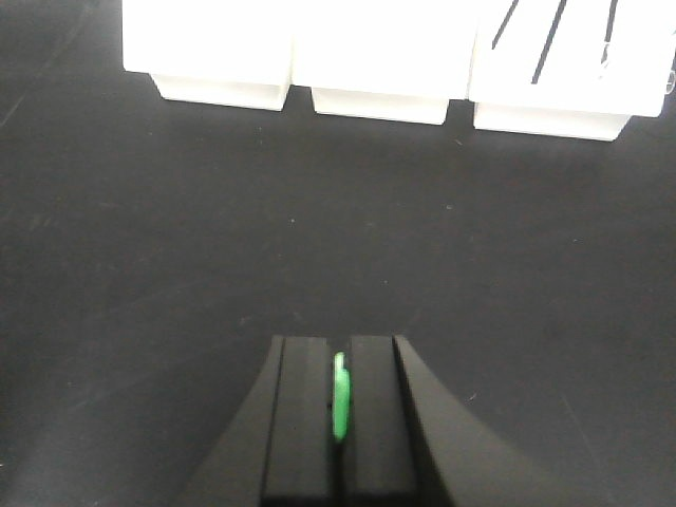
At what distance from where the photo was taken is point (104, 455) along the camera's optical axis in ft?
1.136

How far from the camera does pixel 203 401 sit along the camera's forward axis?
0.365m

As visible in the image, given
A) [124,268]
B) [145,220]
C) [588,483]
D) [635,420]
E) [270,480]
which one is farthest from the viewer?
[145,220]

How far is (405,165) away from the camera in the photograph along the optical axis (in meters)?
0.491

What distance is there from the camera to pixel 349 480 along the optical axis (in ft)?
0.258

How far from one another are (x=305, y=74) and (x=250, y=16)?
2.83 inches

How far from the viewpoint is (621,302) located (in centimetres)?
40.4

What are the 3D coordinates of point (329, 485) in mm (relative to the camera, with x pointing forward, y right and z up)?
(76, -1, -36)

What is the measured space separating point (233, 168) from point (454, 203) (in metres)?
0.206

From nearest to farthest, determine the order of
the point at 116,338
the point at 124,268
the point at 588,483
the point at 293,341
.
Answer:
the point at 293,341, the point at 588,483, the point at 116,338, the point at 124,268

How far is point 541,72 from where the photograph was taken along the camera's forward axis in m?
0.469

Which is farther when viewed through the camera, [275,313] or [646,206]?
[646,206]

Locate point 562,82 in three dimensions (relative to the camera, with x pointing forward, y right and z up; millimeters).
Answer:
(481, 204, 140)

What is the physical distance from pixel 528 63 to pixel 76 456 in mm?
465

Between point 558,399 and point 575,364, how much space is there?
0.100ft

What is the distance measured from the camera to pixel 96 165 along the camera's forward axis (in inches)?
19.74

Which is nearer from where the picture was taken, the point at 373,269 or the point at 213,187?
the point at 373,269

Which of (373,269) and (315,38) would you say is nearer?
(373,269)

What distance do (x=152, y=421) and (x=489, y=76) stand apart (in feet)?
1.250

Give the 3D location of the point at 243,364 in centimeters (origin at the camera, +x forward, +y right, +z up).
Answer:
(38.0, -6.8, -9.3)

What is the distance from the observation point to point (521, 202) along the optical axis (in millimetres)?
463

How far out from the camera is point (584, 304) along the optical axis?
403 millimetres

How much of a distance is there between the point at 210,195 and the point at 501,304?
10.47 inches
